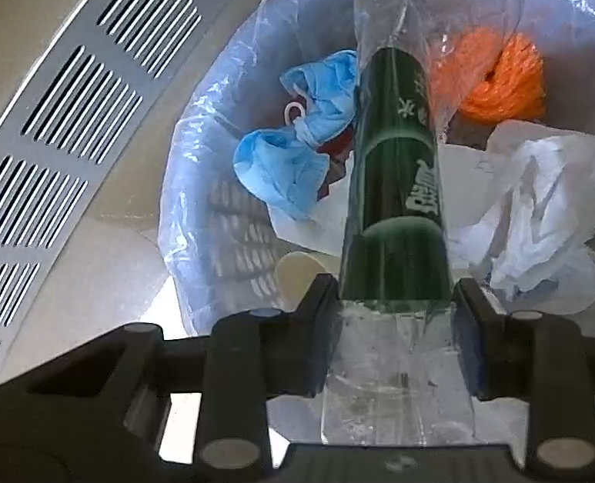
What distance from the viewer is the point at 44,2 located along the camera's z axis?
0.116 meters

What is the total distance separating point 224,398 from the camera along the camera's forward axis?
0.262 ft

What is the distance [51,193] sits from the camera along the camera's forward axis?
7.08 inches

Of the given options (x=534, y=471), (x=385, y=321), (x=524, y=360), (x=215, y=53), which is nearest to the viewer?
(x=534, y=471)

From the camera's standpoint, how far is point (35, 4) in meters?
0.113

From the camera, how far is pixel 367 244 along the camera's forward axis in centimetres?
13.1

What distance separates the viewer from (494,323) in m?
0.104

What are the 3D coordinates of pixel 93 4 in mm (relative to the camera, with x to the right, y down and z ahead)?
(-55, -59, 134)

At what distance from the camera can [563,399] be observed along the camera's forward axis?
0.234ft

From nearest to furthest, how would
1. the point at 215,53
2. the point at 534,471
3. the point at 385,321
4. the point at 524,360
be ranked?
1. the point at 534,471
2. the point at 524,360
3. the point at 385,321
4. the point at 215,53

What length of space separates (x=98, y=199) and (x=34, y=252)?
36 mm

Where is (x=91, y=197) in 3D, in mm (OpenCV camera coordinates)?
(-79, -15, 210)

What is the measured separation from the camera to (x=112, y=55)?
16.2 cm

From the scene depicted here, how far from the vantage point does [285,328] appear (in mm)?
106

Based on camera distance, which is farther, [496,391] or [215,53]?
[215,53]

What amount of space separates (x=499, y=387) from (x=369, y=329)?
36mm

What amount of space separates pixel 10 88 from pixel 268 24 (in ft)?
0.459

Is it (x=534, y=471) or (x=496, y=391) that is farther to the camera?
(x=496, y=391)

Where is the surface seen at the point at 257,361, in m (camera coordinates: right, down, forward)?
(-0.007, 0.019, 0.092)

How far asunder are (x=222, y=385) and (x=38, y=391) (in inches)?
1.14

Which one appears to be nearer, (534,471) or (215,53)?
(534,471)

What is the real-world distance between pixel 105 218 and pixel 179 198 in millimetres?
46

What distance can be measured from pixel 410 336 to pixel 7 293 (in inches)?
5.73
